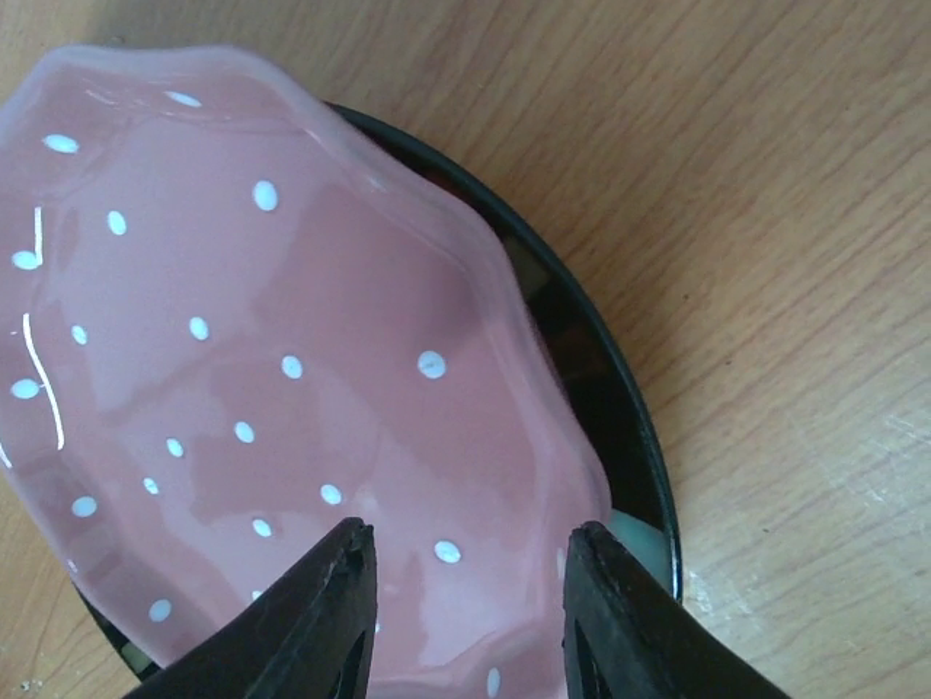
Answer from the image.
(1) When the black plate @ (584,358) is moved to the pink plate @ (262,335), does it go right or left in the photo?
Solution: Left
(2) Is the gripper's fingertip position short of the pink plate @ (262,335) after moving 7 cm forward? Write 1 for yes and 0 for no.
Solution: 0
(3) Would the fingertips overshoot the black plate @ (584,358) if the gripper advanced 2 cm? Write 1 for yes and 0 for no.
Solution: 0
